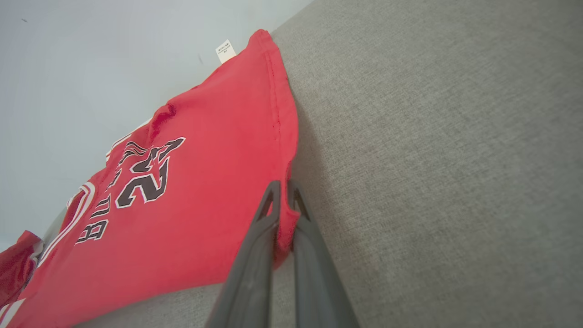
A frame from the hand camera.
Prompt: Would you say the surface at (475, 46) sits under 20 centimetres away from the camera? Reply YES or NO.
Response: YES

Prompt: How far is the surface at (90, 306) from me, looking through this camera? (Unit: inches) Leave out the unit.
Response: 7.4

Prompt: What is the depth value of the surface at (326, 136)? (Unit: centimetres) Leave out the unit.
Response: 14.9

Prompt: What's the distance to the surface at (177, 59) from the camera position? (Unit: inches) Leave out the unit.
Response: 18.1

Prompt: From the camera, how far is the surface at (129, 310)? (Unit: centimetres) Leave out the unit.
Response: 18.2

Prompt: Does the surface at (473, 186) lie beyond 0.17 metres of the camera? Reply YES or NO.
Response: NO

